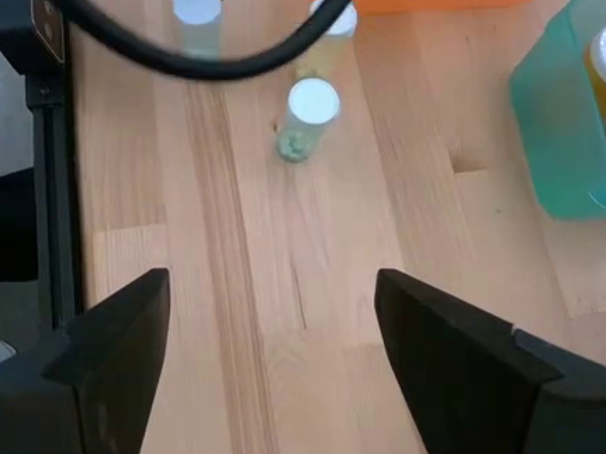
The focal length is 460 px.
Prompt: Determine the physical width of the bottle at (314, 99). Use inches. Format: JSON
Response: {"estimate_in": 0.9}

